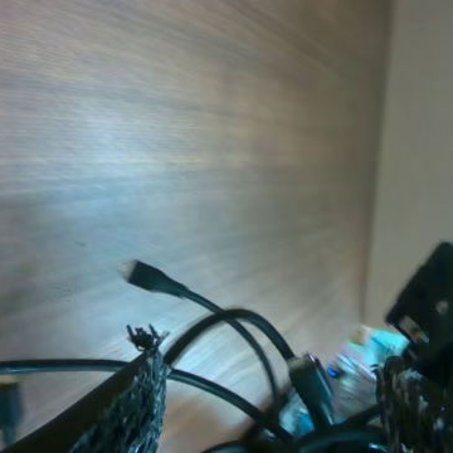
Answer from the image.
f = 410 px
- What's the horizontal offset of the black plug located at x=3, y=391 from the tool tip in this view? Report lengths in m. Reply in plain English.
- Approximately 0.166m to the left.
- In gripper-forward terms, how far away is the black plug located at x=3, y=391 from the tips? Report lengths in m. Reply in plain English.
- 0.104m more.
